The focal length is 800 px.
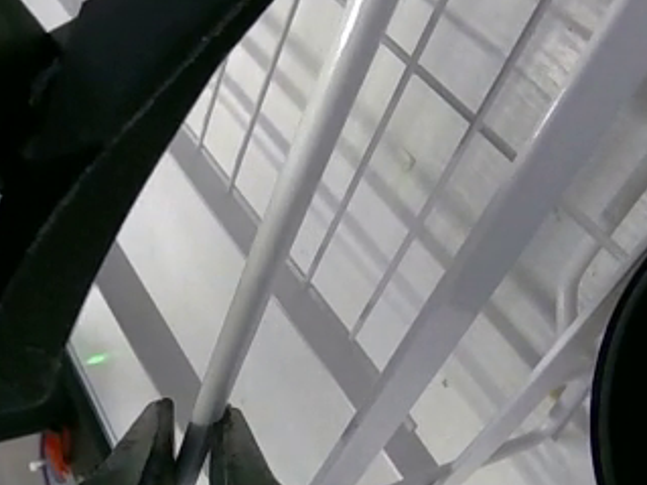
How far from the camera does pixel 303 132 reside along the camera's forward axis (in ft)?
0.301

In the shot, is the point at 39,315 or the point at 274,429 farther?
the point at 274,429

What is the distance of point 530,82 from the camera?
0.243 m

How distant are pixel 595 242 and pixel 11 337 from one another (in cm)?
16.1

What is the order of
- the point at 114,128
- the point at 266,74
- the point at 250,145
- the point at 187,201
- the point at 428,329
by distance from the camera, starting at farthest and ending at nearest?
the point at 187,201 > the point at 250,145 > the point at 266,74 > the point at 114,128 > the point at 428,329

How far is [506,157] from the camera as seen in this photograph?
0.252 meters

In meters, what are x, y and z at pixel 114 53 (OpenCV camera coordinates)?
(-0.046, -0.041, 0.174)

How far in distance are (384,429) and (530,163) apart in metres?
0.066

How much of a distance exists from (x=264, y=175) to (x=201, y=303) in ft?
0.313

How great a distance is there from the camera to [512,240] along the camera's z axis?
127 millimetres

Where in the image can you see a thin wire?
[331, 104]

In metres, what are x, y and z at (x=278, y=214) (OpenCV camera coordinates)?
(-0.006, -0.003, 0.098)

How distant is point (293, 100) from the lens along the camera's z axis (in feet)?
1.090

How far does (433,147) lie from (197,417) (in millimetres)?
171

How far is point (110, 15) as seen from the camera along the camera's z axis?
184 mm

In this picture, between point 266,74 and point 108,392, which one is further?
point 108,392

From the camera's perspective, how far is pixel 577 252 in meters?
0.237

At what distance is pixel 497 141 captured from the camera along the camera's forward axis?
24.7 centimetres
